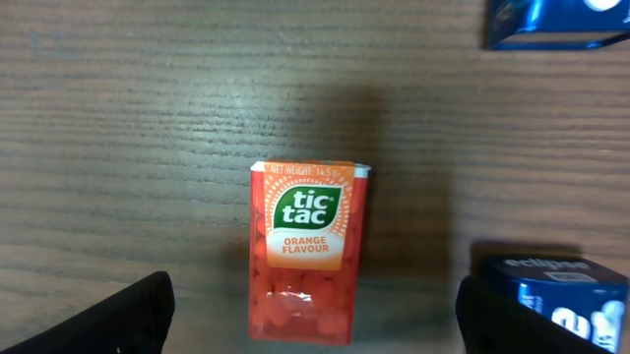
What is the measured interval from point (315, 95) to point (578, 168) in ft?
0.33

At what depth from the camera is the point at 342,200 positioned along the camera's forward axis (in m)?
0.10

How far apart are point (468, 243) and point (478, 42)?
0.238ft

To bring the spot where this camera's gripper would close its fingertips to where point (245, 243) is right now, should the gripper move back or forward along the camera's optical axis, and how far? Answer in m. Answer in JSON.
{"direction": "forward", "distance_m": 0.022}

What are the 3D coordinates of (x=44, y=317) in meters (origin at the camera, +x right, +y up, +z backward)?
(-0.101, -0.053, -0.121)

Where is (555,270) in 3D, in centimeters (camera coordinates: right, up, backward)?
(8.2, -3.1, -10.4)

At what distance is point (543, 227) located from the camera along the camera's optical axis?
12.0 centimetres

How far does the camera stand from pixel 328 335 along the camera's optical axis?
4.16 inches

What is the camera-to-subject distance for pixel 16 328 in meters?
0.12

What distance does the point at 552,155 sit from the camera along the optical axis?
0.12m

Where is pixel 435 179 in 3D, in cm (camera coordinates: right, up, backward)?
(4.7, -0.1, -11.7)

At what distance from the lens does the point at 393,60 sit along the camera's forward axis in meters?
0.11

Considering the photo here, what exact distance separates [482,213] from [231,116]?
0.10 meters

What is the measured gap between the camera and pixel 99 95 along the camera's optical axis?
0.362ft

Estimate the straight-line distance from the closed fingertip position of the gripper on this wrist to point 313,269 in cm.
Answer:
0.9

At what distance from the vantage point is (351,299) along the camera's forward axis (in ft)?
0.35

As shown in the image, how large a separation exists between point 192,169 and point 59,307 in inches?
2.95

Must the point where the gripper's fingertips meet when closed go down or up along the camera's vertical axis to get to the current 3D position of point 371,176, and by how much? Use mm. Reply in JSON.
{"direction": "up", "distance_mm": 36}

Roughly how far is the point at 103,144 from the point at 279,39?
0.236ft

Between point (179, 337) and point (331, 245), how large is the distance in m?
0.07

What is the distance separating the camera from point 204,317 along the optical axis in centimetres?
12.2

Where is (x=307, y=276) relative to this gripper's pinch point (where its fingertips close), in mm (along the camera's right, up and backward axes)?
(0, 4, -6)
